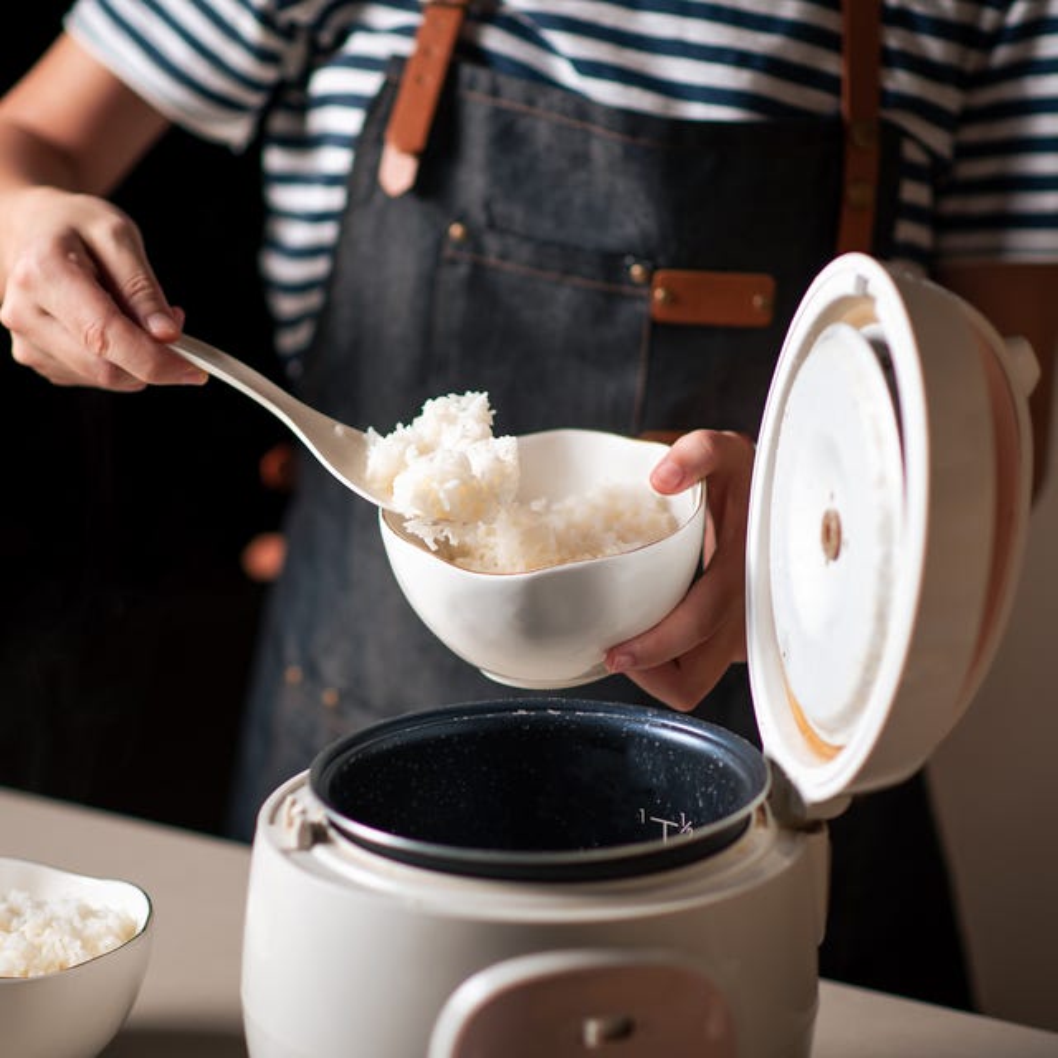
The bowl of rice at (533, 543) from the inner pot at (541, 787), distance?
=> 10.4 centimeters.
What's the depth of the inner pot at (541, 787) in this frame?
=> 88.9 centimeters.
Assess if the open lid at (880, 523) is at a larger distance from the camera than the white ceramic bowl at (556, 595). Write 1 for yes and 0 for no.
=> 0
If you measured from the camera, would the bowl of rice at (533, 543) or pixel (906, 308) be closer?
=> Pixel (906, 308).
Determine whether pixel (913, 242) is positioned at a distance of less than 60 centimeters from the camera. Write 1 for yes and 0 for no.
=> 0
